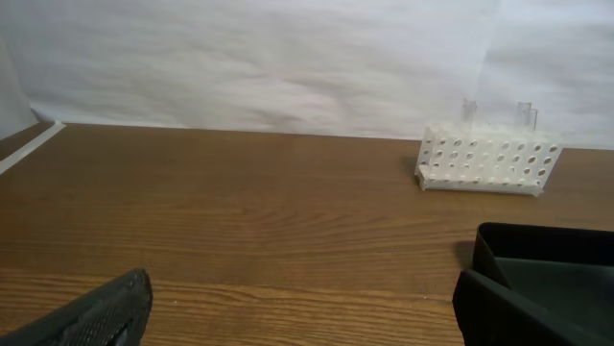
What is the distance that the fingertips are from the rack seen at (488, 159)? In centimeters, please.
44.3 centimeters
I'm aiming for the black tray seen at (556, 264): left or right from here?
Right
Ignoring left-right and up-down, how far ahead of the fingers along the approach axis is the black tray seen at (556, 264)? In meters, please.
0.206 meters
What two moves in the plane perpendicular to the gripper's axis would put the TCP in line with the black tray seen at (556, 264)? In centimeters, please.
Right 27.0 centimeters; down 16.7 centimeters
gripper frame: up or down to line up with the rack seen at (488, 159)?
Down
